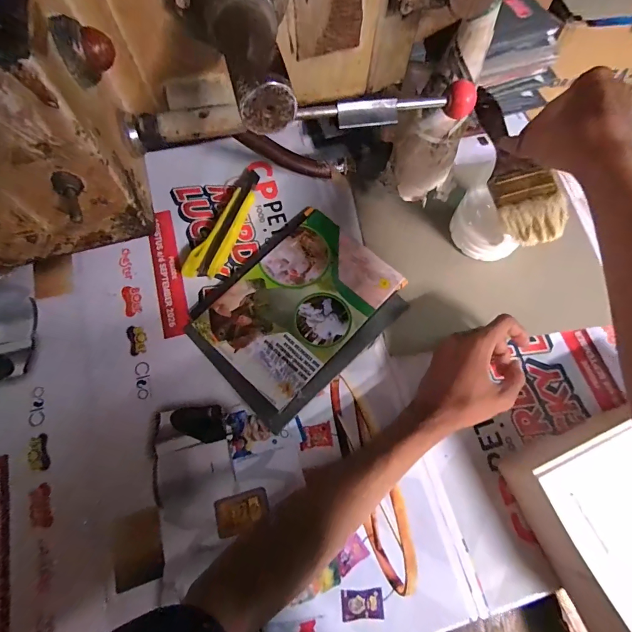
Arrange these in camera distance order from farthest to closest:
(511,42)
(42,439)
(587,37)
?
(587,37) → (511,42) → (42,439)

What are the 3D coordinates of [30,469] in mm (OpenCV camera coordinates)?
(-288, 155, 376)

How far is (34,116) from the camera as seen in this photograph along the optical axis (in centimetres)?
17.1

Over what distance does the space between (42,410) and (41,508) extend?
0.318 ft

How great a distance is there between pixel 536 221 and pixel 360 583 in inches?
15.23

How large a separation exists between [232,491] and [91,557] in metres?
0.143

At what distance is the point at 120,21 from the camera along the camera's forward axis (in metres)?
0.227

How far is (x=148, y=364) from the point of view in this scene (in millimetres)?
418

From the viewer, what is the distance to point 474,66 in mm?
314

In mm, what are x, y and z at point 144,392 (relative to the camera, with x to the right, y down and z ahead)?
(-188, 84, 408)

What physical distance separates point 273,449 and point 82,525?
198 millimetres

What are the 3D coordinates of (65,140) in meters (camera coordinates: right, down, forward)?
(-0.124, -0.087, 0.185)

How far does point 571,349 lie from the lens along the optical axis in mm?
428

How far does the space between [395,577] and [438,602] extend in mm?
43

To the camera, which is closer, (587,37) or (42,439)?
(42,439)

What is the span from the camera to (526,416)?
40.5cm

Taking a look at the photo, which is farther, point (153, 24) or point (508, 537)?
point (508, 537)

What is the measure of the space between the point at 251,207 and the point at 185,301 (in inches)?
5.86

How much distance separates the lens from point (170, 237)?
472 millimetres

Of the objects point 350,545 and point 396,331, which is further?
point 396,331

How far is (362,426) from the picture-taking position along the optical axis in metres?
0.398

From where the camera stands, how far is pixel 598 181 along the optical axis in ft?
0.873

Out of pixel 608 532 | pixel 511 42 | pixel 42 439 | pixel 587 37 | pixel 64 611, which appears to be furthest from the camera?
pixel 587 37
